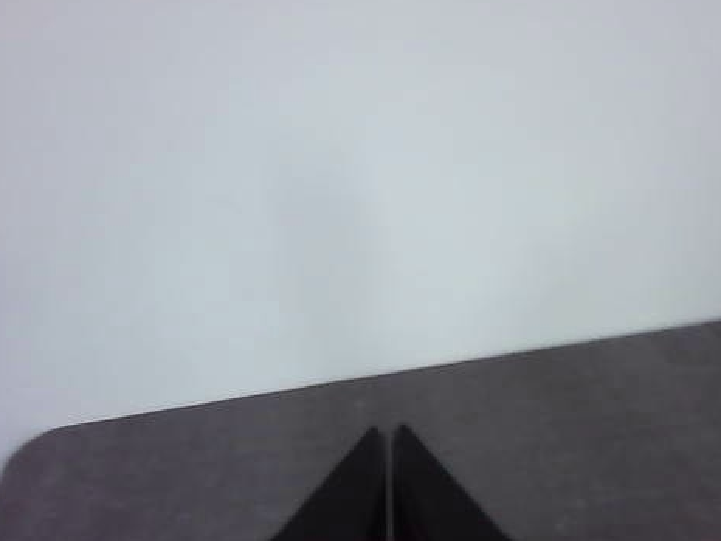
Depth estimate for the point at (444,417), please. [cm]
73.3
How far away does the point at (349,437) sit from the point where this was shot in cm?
72.4
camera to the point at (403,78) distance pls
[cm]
62.3
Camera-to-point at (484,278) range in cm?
74.2
